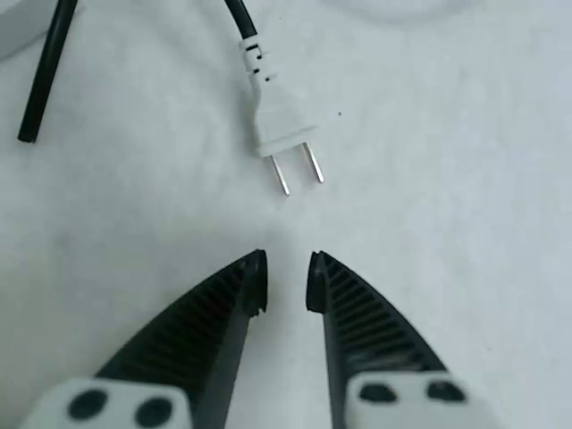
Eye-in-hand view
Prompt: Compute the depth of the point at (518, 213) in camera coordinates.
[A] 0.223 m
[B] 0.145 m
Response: B

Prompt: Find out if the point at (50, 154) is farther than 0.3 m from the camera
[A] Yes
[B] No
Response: B

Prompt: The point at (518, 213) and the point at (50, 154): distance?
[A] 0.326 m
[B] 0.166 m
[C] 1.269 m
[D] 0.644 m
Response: B

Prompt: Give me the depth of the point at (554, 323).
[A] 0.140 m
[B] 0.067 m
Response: A

